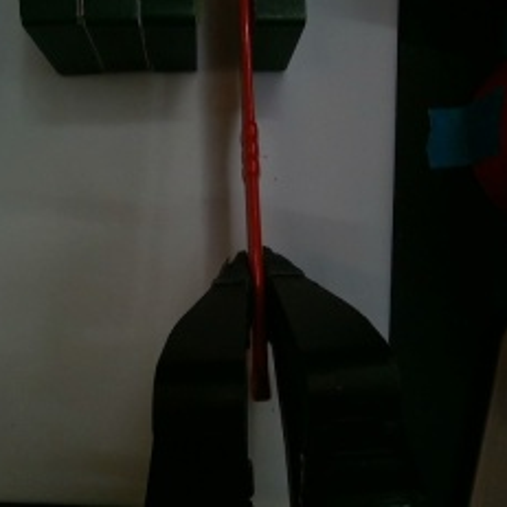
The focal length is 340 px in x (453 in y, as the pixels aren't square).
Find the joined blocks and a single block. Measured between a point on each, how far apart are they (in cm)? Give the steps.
Joined blocks: pixel (108, 1), depth ≈ 13.4 cm
Single block: pixel (277, 1), depth ≈ 14.8 cm
Offset in the image plane ≈ 6.8 cm
Depth offset = 14.8 - 13.4 = 1.4 cm
Distance = √(offset in the image plane² + depth offset²) = √(6.8² + 1.4²) = 6.9 cm
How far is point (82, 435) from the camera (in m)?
0.161
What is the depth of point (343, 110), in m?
0.190
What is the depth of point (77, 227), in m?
0.167
